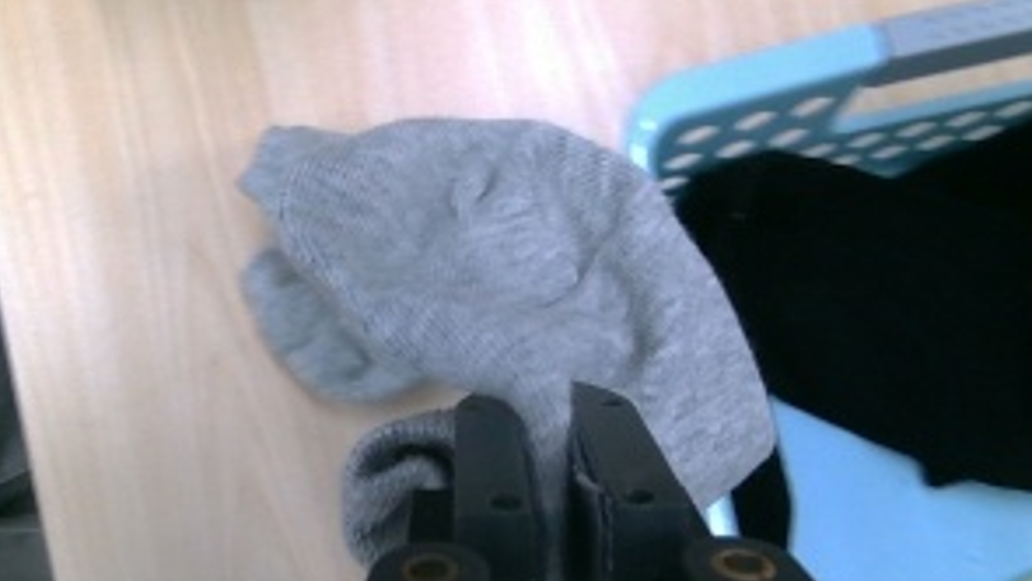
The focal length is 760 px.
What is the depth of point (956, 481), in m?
0.246
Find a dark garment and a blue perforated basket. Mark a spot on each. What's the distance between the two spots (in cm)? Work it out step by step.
Dark garment: at (995, 348), depth ~ 23.9 cm
Blue perforated basket: at (897, 540), depth ~ 25.0 cm
Offset in the image plane ~ 6.8 cm
Depth offset = 25.0 - 23.9 = 1.1 cm
Straight-line distance = sqrt(offset in the image plane**2 + depth offset**2) = sqrt(6.8**2 + 1.1**2) = 6.9 cm
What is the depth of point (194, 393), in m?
0.261
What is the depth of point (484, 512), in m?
0.078
